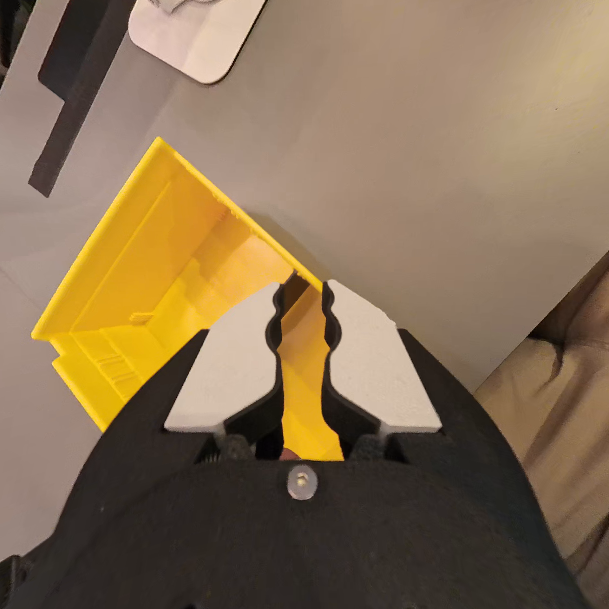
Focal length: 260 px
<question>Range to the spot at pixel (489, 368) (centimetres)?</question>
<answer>23.0 centimetres</answer>
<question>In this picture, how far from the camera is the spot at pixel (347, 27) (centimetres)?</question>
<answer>25.6 centimetres</answer>
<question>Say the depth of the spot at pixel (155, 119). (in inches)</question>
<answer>12.6 inches</answer>
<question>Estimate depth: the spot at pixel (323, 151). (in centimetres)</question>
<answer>26.5 centimetres</answer>
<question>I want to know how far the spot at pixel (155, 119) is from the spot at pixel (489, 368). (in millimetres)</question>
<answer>464 millimetres</answer>
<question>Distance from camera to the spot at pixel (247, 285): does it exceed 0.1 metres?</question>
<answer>yes</answer>
